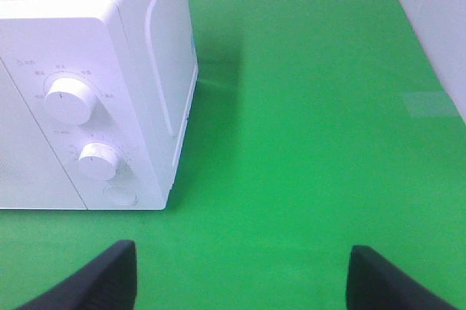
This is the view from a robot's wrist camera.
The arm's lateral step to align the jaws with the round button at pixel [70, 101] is 13 centimeters left.
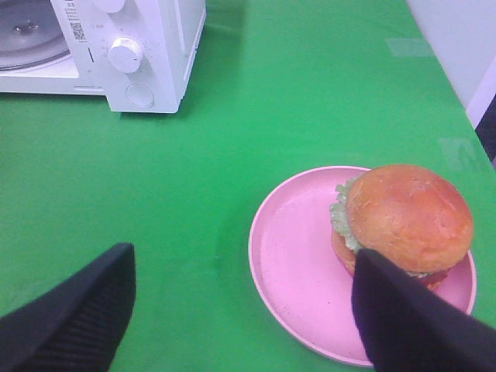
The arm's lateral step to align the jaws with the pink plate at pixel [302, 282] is 5 centimeters right.
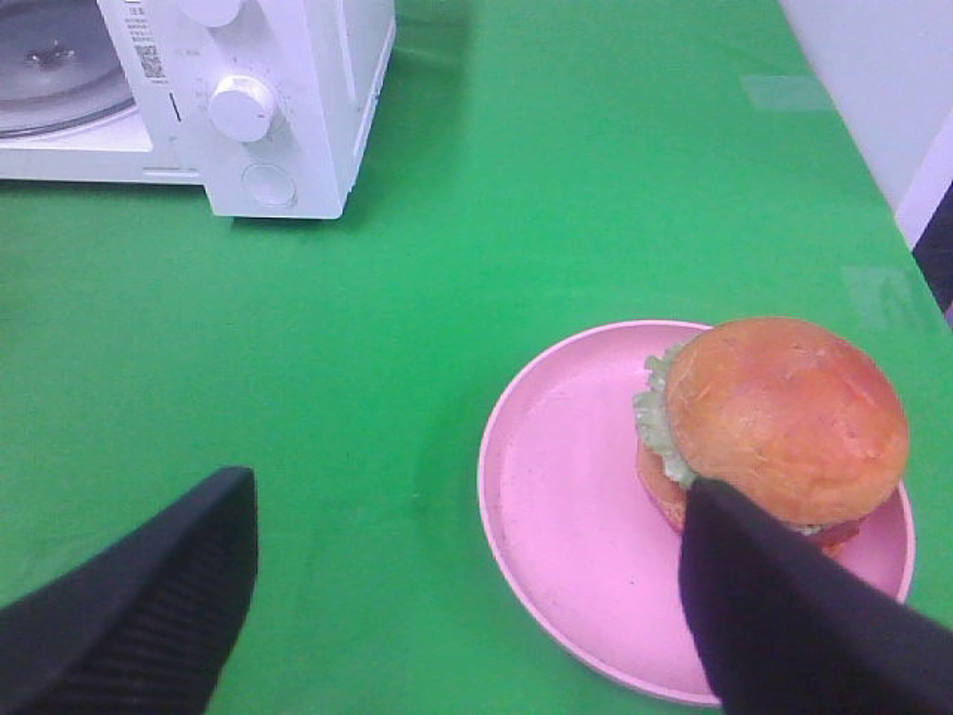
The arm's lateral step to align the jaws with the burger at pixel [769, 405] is 12 centimeters right.
